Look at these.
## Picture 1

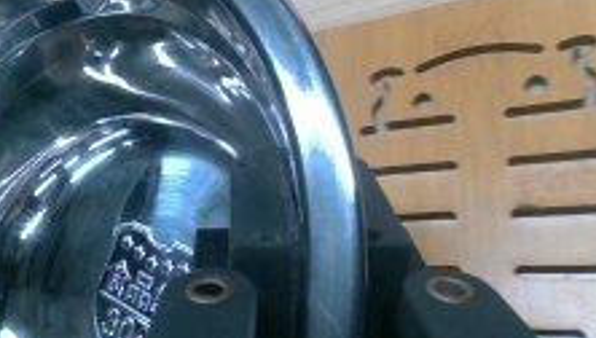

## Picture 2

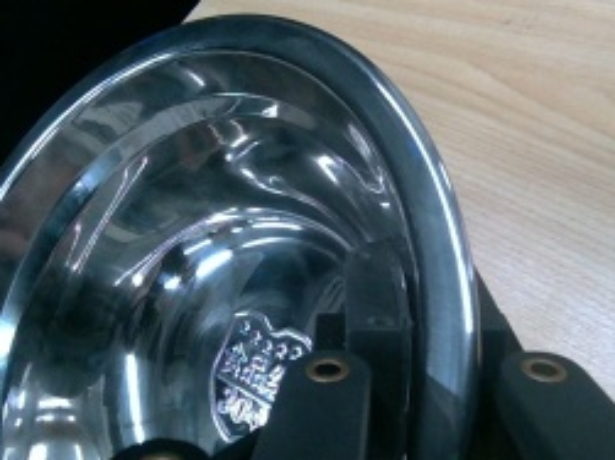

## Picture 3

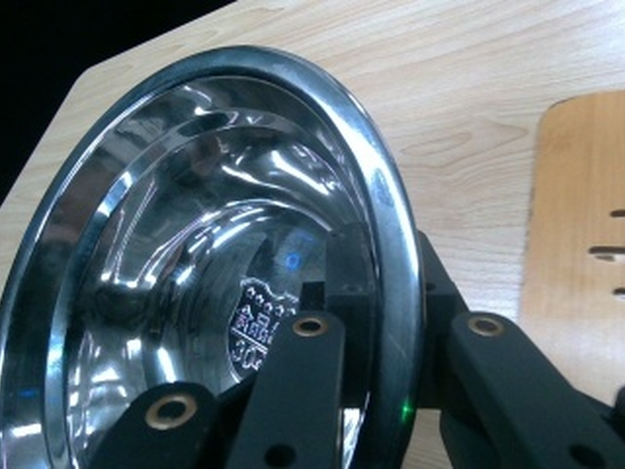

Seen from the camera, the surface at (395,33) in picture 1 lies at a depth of 8 inches.
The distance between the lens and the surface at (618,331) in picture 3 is 5 inches.
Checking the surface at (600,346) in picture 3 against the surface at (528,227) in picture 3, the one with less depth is the surface at (600,346) in picture 3.
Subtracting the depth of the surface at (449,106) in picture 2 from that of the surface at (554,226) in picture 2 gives -2 inches.
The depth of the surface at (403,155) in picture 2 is 4 inches.
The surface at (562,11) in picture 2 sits 9 inches from the camera.
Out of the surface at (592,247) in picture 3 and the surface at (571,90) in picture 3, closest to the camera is the surface at (592,247) in picture 3.
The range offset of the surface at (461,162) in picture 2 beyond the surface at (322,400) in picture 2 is 6 inches.
